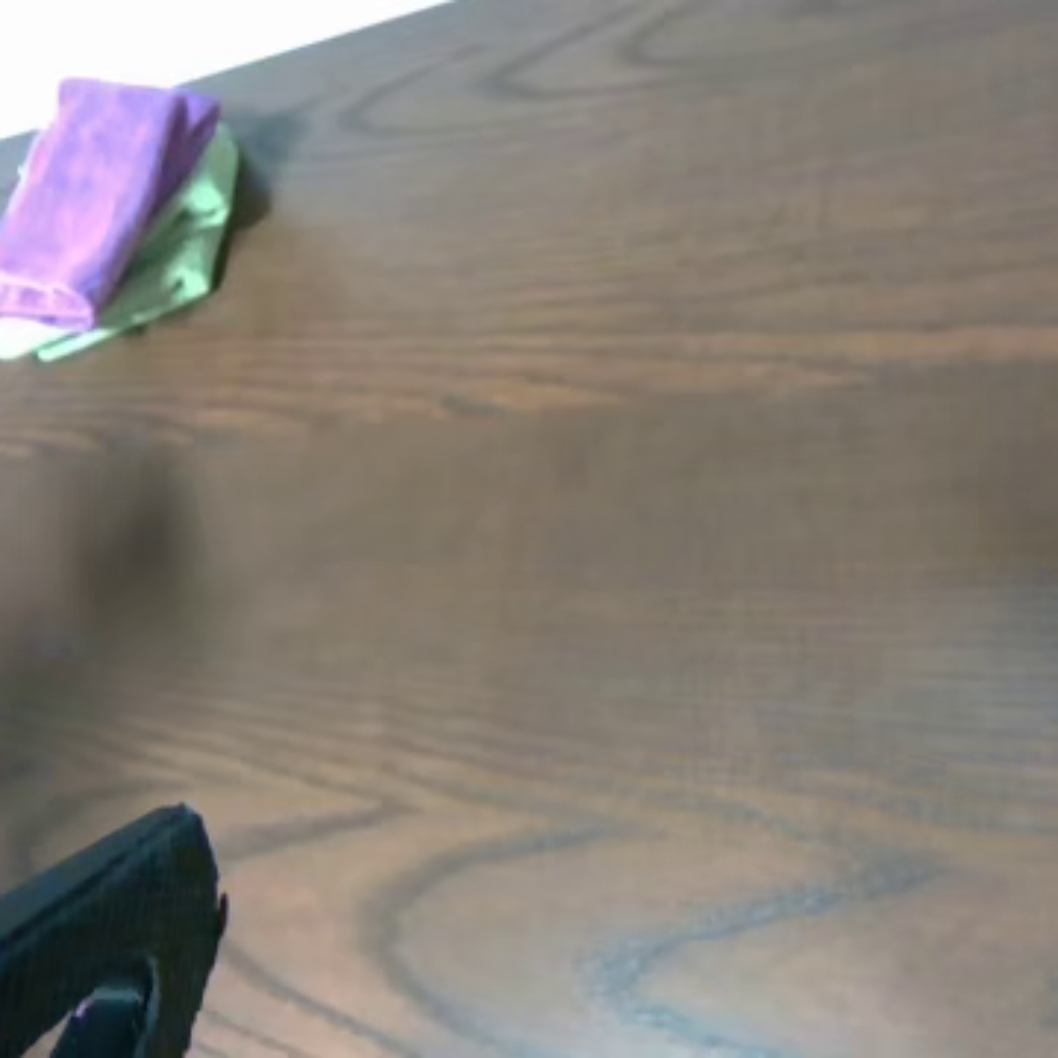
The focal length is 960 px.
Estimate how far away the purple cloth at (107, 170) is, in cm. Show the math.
True size ≈ 15.0 cm
Opposite edges: (36, 319), (147, 88)
Size in the image = √((147 − 36)² + (319 − 88)²) = 256 px
Depth = focal length × true size / size in the image = 960 × 15.0 / 256 = 56.2 cm
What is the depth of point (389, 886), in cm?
35.3
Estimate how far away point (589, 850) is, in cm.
32.9
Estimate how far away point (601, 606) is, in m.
0.373
